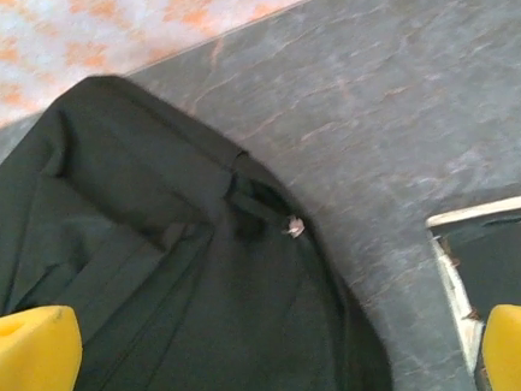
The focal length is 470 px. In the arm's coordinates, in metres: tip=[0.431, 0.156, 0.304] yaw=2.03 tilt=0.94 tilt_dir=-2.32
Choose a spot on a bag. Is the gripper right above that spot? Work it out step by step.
Bag: pixel (179, 313)
Going straight down, the gripper lands at: (452, 343)
Error right in the image ~ -0.166 m
Error up in the image ~ 0.020 m
Image right, in the arm's axes = (cos(yaw), sin(yaw)) = (cos(2.03), sin(2.03)) = (-0.443, 0.896)
Image up, in the arm's axes = (-sin(yaw), cos(yaw)) = (-0.896, -0.443)
Move = error right * image right + error up * image up = -0.166 * (-0.443, 0.896) + 0.020 * (-0.896, -0.443) = (0.056, -0.158) m
Target = tip + move = (0.431, 0.156) + (0.056, -0.158) = (0.487, -0.002) m
Distance to move = sqrt(0.056**2 + (-0.158)**2) = 0.168 m
Lined up (within 0.02 m)? 0.168 >= 0.02, so no
